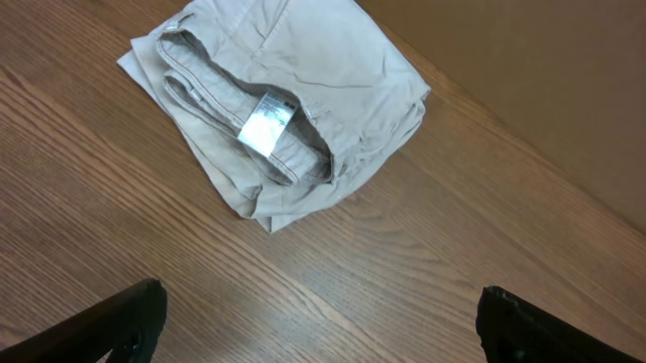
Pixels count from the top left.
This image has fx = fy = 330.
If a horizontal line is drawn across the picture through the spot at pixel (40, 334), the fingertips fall above it.
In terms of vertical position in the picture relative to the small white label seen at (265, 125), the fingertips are further down.
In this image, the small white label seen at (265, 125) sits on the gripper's left.
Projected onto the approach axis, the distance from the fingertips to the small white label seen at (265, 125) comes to 0.26 m.
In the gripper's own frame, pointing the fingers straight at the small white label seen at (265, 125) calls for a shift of 0.06 m left and 0.02 m down.
